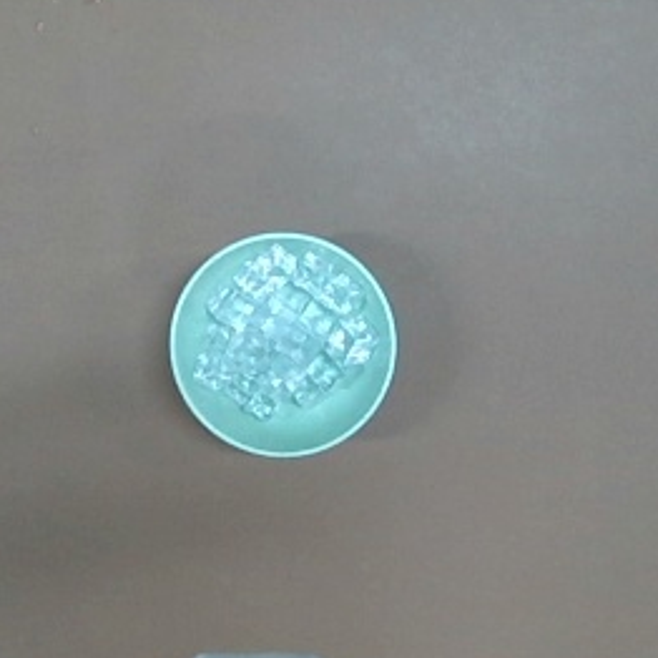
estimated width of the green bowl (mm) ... 136
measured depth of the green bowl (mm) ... 603
